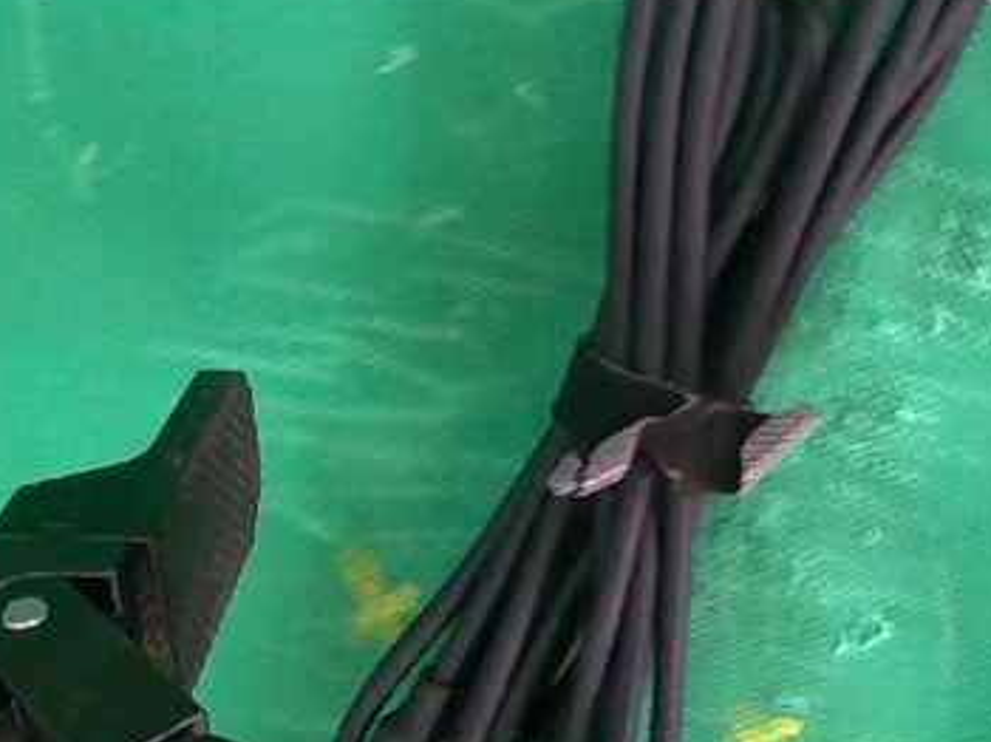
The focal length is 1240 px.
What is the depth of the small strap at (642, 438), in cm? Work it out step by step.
Physical size ≈ 3.0 cm
Endpoints: (554, 412), (763, 475)
Size in the image = sqrt((763 - 554)^2 + (475 - 412)^2) = 218 px
Distance = focal length * physical size / size in the image = 1240 * 3.0 / 218 = 17.1 cm
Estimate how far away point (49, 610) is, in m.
0.104
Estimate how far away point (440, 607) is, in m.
0.181
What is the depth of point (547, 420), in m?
0.185
